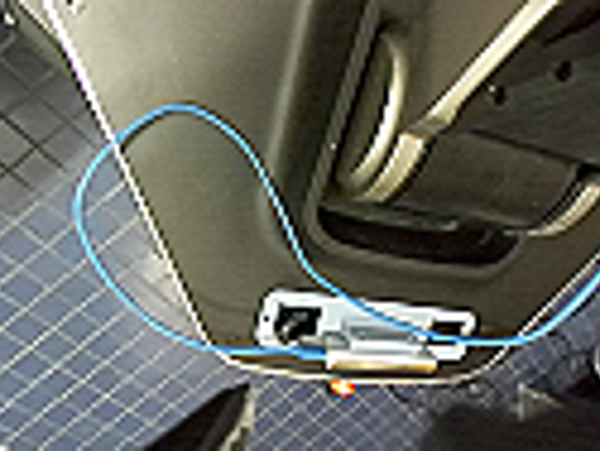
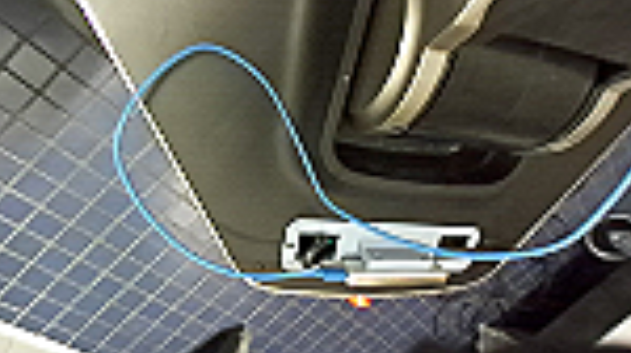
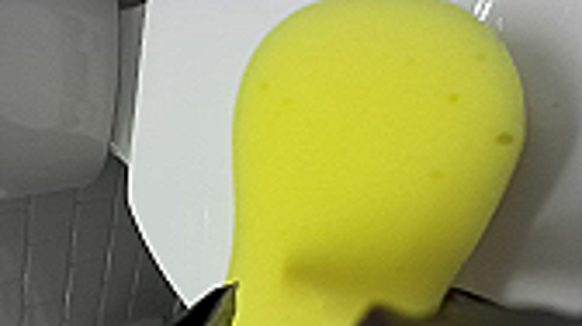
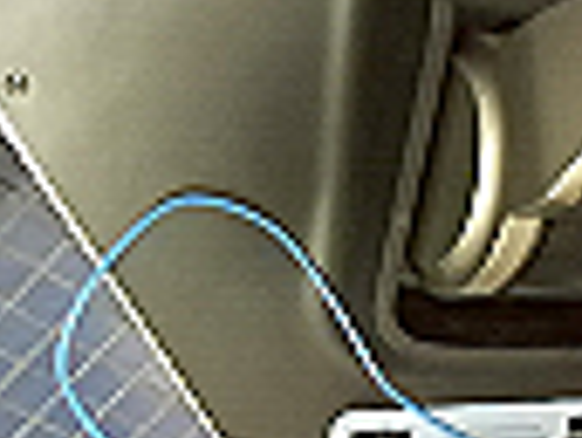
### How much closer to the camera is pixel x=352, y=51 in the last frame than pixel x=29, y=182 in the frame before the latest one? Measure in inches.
3.6 inches

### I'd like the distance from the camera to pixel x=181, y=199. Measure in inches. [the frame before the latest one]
approximately 11.5 inches

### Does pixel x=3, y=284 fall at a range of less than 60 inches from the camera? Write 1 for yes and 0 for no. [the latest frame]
1

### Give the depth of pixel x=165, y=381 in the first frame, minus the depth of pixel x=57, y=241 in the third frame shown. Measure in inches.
5.8 inches

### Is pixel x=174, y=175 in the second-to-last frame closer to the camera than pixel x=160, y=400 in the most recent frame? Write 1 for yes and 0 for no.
1

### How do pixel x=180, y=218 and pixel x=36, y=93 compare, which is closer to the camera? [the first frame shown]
pixel x=180, y=218

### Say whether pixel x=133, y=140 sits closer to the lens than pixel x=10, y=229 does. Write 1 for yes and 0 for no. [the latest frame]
1

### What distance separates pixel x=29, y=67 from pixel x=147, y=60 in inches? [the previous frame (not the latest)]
approximately 6.0 inches

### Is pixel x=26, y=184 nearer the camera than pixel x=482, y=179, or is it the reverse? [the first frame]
pixel x=482, y=179

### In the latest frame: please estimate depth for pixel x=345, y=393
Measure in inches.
approximately 14.5 inches

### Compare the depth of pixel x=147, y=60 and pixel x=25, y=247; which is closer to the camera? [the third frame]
pixel x=147, y=60

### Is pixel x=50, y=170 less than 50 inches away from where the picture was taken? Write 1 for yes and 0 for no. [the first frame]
1

